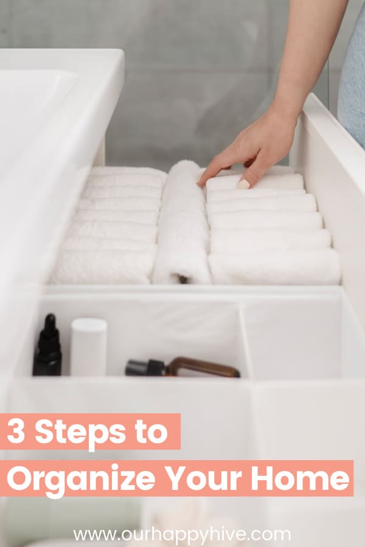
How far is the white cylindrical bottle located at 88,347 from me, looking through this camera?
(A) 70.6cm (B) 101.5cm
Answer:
B
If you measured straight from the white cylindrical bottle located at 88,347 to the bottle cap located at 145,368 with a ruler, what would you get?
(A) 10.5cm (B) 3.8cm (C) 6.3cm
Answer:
C
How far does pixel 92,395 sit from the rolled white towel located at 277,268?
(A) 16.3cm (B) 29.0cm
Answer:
B
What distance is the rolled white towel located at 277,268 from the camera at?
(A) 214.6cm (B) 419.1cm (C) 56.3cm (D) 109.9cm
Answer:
D
